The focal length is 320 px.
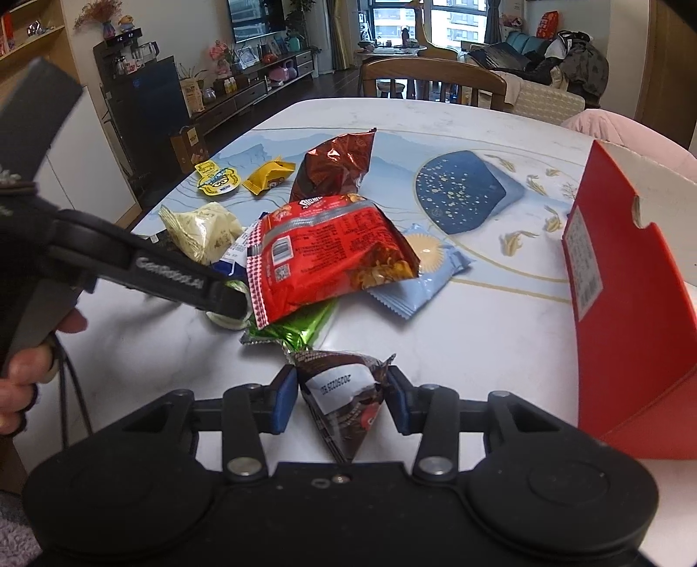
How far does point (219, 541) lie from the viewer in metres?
0.037

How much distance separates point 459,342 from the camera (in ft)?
0.664

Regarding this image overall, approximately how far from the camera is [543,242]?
0.257 m

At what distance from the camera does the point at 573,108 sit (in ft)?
4.199

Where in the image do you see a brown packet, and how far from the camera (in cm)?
(344, 393), 11.8 cm

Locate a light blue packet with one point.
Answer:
(419,283)

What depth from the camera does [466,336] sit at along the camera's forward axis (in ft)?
0.670

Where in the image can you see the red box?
(632, 305)

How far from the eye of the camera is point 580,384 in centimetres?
16.7

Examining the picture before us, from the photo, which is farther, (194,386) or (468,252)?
(468,252)

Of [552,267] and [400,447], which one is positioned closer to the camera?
[400,447]

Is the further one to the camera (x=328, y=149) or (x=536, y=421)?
(x=328, y=149)

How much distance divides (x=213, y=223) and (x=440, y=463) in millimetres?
235

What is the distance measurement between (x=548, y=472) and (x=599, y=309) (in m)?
0.173

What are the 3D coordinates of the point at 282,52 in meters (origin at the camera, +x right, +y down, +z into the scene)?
(-0.745, -3.031, 3.141)

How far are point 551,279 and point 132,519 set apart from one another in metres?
0.287

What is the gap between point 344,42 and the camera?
3.570 m

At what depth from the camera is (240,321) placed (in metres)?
0.215

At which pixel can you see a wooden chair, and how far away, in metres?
(431,79), 0.811 metres

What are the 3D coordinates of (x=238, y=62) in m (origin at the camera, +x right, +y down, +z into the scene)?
(-1.038, -2.348, 2.509)

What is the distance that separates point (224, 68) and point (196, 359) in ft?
10.761
